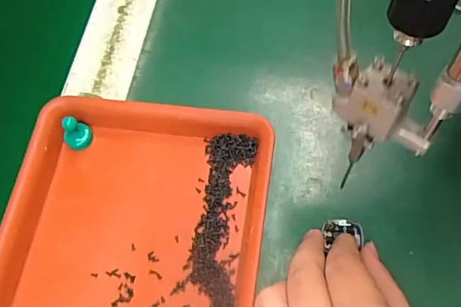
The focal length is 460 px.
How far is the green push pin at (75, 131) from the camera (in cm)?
30.8
